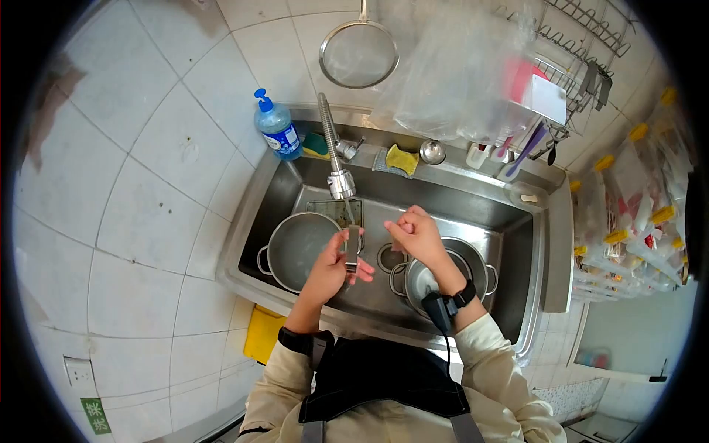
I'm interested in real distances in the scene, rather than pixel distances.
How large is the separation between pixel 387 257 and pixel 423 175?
1.104 feet

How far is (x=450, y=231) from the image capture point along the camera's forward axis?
0.79m

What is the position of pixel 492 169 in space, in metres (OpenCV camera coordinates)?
(0.424, -0.171, 0.617)

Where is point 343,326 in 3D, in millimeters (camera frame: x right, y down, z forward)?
(-37, 254, 522)

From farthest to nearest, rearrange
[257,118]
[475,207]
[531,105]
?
1. [475,207]
2. [257,118]
3. [531,105]

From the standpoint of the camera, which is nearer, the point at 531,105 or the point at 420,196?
the point at 531,105

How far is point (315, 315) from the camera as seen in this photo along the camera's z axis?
0.33 m

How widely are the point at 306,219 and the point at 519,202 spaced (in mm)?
658

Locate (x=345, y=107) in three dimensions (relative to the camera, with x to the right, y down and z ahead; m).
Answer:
(-0.038, -0.344, 0.613)

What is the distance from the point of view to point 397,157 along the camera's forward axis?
2.078ft

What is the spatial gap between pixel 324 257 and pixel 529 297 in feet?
1.91

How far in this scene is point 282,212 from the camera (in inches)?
32.98

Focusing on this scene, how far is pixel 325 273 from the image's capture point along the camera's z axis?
1.073 feet

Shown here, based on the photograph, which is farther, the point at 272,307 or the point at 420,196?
the point at 420,196

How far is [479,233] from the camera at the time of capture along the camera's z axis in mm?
788

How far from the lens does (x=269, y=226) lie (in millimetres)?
762

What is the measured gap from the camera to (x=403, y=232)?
38.6cm

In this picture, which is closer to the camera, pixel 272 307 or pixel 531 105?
pixel 531 105

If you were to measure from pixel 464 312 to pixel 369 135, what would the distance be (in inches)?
21.83

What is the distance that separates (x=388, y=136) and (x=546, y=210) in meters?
0.57

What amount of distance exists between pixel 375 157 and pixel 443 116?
0.30 meters

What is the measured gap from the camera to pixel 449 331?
331 millimetres

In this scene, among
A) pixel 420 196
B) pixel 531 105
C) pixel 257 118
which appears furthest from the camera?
pixel 420 196
